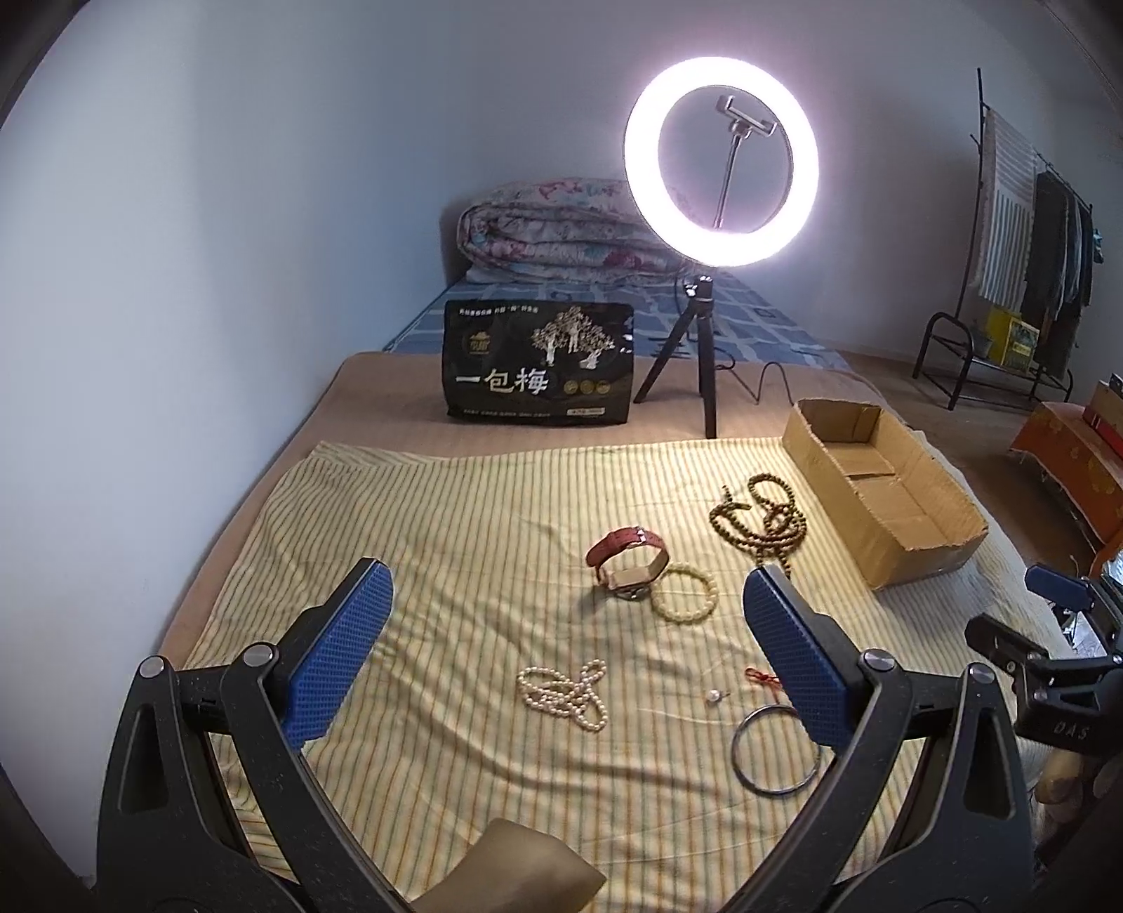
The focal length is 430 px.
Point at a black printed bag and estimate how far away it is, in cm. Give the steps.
Location: (537, 361)
Opposite edges: (440, 358), (633, 365)
Apparent size = √((633 - 440)² + (365 - 358)²) = 193 px
Actual size ≈ 23.5 cm
Depth = focal length · actual size / apparent size = 430 · 23.5 / 193 = 52.4 cm
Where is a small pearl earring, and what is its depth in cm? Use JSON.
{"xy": [714, 697], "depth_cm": 24.9}
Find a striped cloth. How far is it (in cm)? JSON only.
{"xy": [450, 506], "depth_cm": 40.9}
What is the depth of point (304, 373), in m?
0.541
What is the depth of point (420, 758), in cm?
21.3
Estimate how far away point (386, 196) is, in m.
0.719
